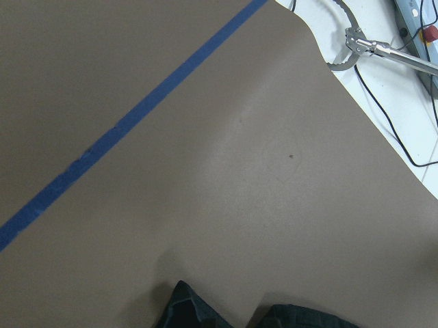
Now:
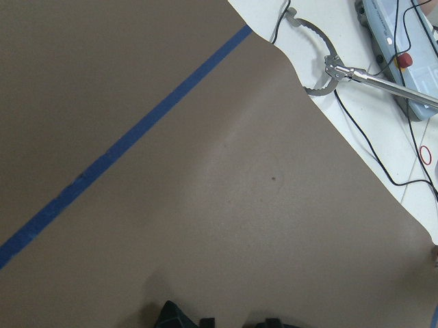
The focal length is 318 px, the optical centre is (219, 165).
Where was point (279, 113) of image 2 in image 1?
[298, 86]
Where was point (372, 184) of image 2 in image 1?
[394, 163]
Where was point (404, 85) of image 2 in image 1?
[429, 61]
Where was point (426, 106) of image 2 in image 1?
out of view
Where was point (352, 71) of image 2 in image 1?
[375, 45]
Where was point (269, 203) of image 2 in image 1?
[286, 182]
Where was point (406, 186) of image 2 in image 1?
[426, 168]
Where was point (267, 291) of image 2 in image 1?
[282, 272]
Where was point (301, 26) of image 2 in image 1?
out of view
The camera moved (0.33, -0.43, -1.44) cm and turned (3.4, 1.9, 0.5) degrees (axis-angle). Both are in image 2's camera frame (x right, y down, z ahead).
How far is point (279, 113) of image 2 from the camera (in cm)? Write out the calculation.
Match in image 1: (298, 86)
Lens distortion: small
Without the rotation = (298, 86) rotated by (-3.4, -1.9, -0.5) degrees = (285, 106)
Shift in y = 106 - 113 = -7 px, too small to triangulate
Depth ≈ 33.4 cm
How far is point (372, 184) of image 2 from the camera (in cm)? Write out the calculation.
Match in image 1: (394, 163)
Lens distortion: small
Without the rotation = (394, 163) rotated by (-3.4, -1.9, -0.5) degrees = (381, 180)
Shift in x = 381 - 372 = 9 px, too small to triangulate
Depth ≈ 38.3 cm
